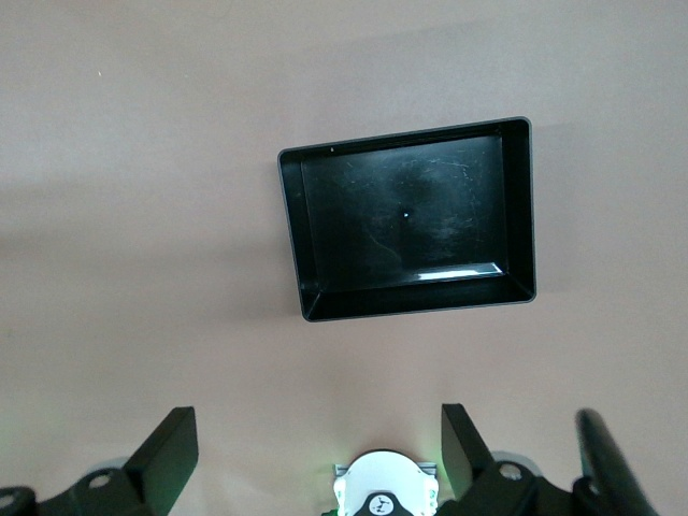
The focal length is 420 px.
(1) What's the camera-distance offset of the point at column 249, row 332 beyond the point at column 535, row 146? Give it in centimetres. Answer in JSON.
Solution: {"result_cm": 11.5}
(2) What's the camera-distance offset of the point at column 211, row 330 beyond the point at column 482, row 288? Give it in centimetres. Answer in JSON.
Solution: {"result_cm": 10.2}
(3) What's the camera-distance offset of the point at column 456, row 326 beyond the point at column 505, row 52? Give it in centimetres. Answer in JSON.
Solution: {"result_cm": 10.2}
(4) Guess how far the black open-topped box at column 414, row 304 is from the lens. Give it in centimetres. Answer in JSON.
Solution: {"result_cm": 60.9}
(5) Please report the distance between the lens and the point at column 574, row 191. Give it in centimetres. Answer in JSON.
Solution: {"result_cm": 61.2}
